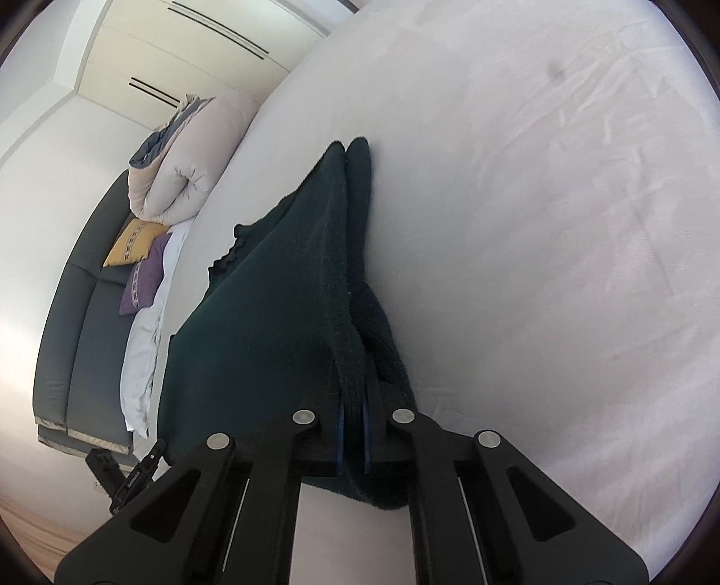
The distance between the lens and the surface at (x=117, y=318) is 116.6 cm.
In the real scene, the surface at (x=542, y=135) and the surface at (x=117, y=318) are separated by 183.8 cm, point to point.
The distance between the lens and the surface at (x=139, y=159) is 87.7 cm.
